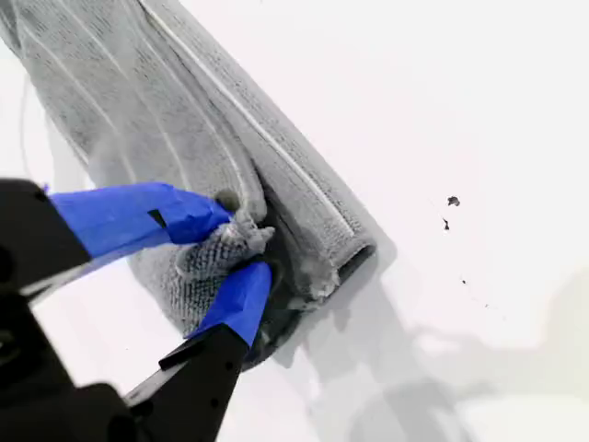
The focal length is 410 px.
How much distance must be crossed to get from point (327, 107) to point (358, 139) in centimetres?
2.0

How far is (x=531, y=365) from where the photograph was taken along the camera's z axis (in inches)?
5.71

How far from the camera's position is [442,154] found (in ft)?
0.500

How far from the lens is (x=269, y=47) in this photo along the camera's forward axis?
186 mm

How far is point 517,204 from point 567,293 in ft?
0.106

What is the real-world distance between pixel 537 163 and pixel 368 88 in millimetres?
65

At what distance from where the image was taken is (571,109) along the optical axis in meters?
0.127

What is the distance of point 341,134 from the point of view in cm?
17.2

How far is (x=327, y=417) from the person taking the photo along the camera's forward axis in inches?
7.90

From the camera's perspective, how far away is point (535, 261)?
0.140m

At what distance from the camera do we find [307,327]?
0.199 meters

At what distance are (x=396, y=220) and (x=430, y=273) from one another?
0.024m

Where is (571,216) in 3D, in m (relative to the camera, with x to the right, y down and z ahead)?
(0.086, -0.001, 0.131)

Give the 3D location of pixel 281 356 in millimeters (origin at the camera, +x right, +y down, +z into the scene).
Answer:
(-9, 69, 212)

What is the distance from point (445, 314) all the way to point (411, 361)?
0.087ft

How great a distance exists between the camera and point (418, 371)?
0.559 feet

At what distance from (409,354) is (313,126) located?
0.339 ft

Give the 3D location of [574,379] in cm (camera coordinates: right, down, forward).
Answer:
(9.2, 5.3, 13.8)
